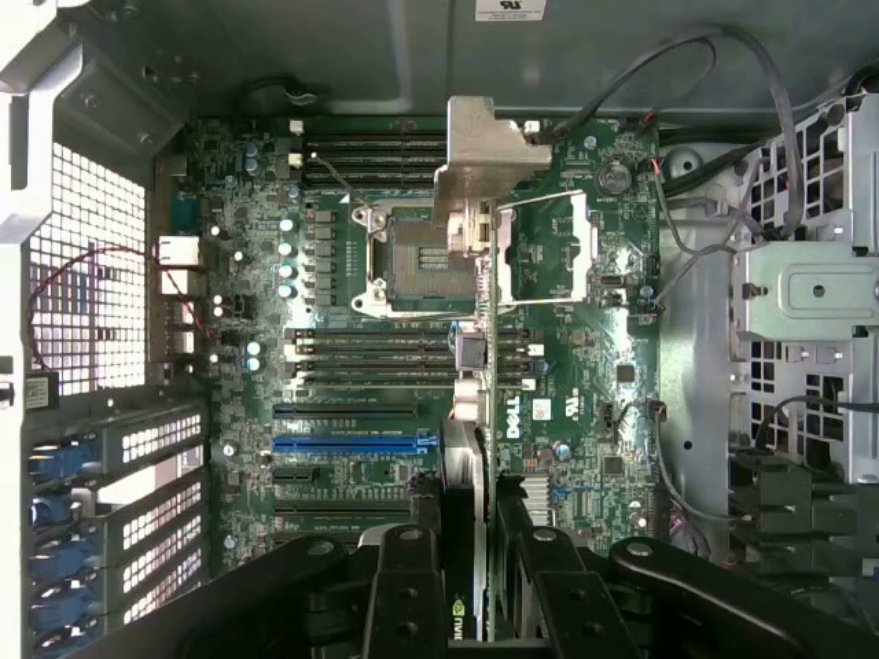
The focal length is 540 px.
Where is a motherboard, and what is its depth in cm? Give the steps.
Location: (355, 330)
Opposite edges: (206, 346), (656, 336)
Apparent size = √((656 − 206)² + (346 − 336)²) = 450 px
True size ≈ 28.4 cm
Depth = focal length × true size ÷ apparent size = 540 × 28.4 ÷ 450 = 34.1 cm
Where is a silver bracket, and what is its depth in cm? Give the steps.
Location: (798, 291)
Opposite edges: (805, 242), (805, 339)
Apparent size = 339 − 242 = 97 px
True size ≈ 4.8 cm
Depth = focal length × true size ÷ apparent size = 540 × 4.8 ÷ 97 = 26.7 cm
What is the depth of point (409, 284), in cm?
33.9
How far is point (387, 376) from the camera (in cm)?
33.9
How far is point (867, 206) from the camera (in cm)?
26.5
